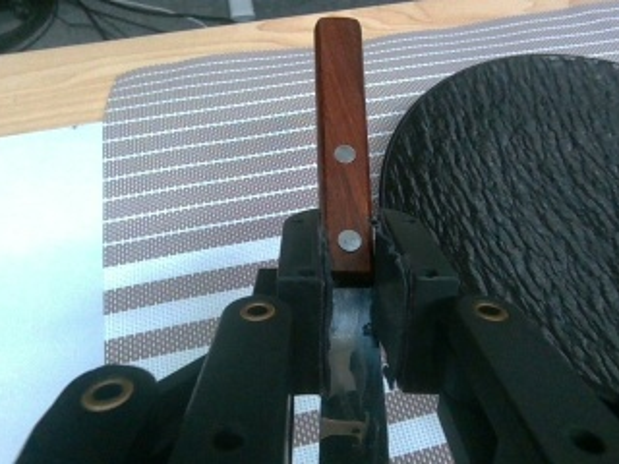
I'd like the distance from the camera to the spot at pixel (453,190).

19.9 centimetres

Range to the spot at pixel (349,20)?

12.9 centimetres

hey which is further back, the knife at (341,159) or the spot at pixel (480,173)

the spot at pixel (480,173)

How far apart are the spot at pixel (349,20) and the knife at (341,159) in real space, point to point?

5.6 centimetres

how far the spot at pixel (480,173) from the spot at pixel (453,190)

1.9 centimetres

Is it the case that the spot at pixel (169,422) lies farther from the camera than the spot at pixel (612,180)? Yes or no?

no

